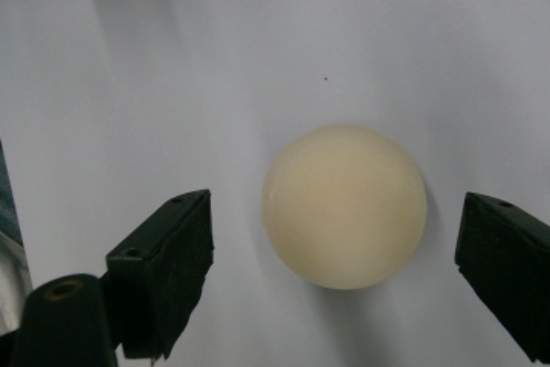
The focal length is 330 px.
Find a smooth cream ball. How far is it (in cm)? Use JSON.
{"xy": [344, 194], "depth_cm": 12.6}
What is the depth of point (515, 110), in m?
0.16
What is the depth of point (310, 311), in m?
0.16
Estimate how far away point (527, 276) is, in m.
0.07
